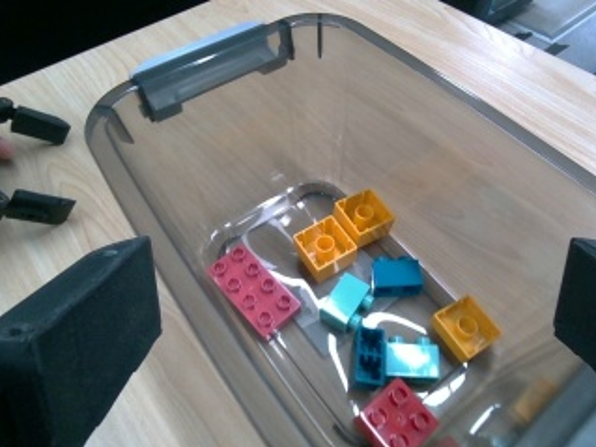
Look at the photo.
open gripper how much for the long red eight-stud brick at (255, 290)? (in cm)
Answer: 3.0 cm
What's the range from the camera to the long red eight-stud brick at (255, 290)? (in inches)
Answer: 10.4 in
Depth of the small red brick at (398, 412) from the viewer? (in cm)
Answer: 21.6 cm
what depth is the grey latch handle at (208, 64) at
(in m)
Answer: 0.231 m
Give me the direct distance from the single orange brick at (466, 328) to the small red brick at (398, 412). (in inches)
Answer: 2.8 in
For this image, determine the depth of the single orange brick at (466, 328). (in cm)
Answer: 25.3 cm
